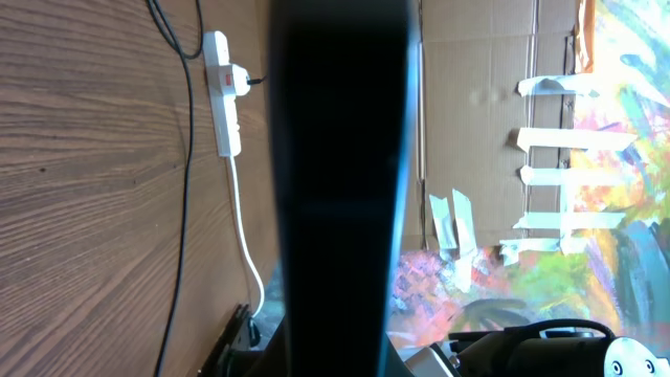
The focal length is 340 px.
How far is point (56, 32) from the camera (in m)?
0.268
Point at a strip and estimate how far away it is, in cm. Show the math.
Position in the image: (580, 139)
Edges: (517, 140), (633, 140)
Apparent span = 633 − 517 = 116 px
Physical span ≈ 34.1 cm
Depth = focal length × physical span ÷ apparent span = 340 × 34.1 ÷ 116 = 99.9 cm
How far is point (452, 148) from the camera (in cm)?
99.8
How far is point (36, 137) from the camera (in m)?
0.245
